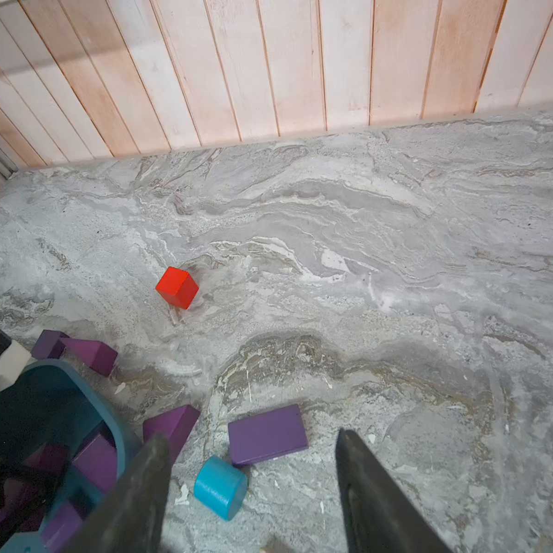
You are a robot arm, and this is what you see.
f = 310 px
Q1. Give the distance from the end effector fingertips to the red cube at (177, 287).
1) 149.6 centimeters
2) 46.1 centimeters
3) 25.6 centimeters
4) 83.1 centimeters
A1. 3

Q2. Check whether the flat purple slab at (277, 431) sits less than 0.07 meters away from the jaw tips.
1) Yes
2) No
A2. 2

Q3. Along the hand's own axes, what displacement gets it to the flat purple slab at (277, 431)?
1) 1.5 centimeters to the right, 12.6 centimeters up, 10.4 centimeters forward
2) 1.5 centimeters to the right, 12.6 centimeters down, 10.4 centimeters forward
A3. 2

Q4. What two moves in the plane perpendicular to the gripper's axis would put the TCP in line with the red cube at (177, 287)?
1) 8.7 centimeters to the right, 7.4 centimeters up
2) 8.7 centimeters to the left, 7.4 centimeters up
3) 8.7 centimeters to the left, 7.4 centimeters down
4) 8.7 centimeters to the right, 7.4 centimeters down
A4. 3

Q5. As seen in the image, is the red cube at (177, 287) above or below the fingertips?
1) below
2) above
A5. 2

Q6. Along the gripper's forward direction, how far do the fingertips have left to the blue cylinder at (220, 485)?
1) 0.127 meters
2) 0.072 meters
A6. 2

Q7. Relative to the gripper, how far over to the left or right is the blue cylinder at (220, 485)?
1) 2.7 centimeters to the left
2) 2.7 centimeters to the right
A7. 1

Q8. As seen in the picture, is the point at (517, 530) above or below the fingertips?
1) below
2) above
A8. 1

